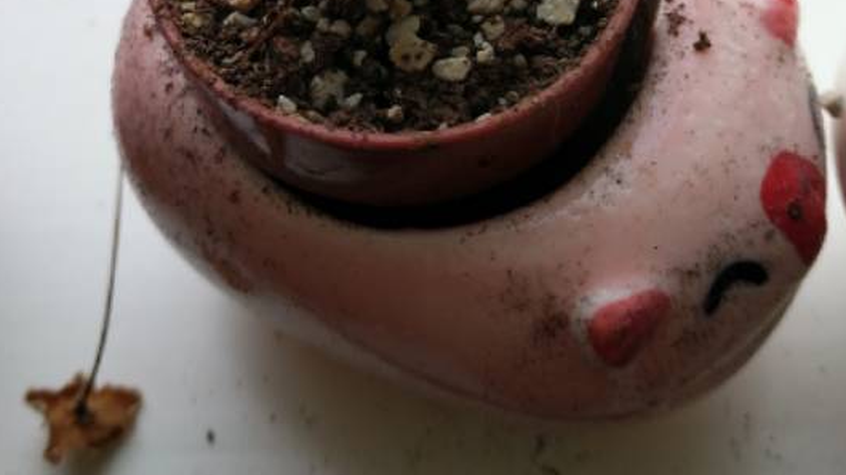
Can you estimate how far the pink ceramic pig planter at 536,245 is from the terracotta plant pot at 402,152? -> roughly 2.0 centimetres
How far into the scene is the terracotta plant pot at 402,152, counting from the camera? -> roughly 23.4 centimetres
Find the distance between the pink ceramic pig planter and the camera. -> roughly 24.1 centimetres
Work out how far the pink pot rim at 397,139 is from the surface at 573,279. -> roughly 2.7 centimetres
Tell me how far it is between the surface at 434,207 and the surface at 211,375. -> roughly 5.6 centimetres
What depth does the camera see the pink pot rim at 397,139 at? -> roughly 23.1 centimetres
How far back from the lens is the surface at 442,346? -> roughly 24.3 centimetres
